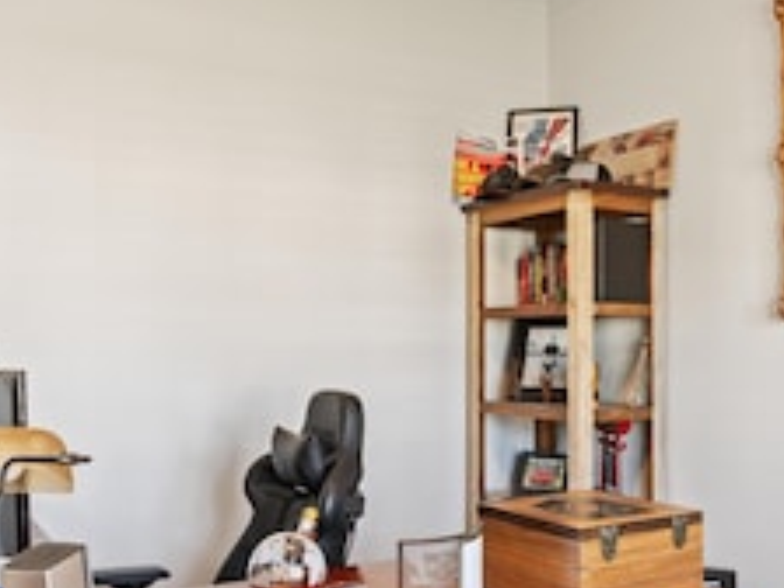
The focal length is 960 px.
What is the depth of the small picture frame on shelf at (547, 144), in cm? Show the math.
Edge pixels: (505, 140), (579, 140)
Real size: about 27.8 cm
Apparent size = 579 - 505 = 74 px
Distance from the camera = focal length * real size / apparent size = 960 * 27.8 / 74 = 360.6 cm
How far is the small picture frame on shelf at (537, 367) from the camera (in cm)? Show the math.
Edge pixels: (541, 324), (541, 401)
Real size: about 28.0 cm
Apparent size = 401 - 324 = 77 px
Distance from the camera = focal length * real size / apparent size = 960 * 28.0 / 77 = 349.1 cm
